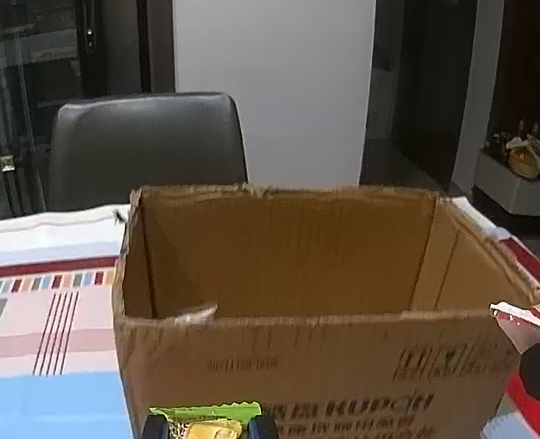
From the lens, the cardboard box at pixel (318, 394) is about 0.22 m away.
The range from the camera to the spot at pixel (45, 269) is 0.49 m.
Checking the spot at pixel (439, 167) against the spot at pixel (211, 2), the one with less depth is the spot at pixel (211, 2).
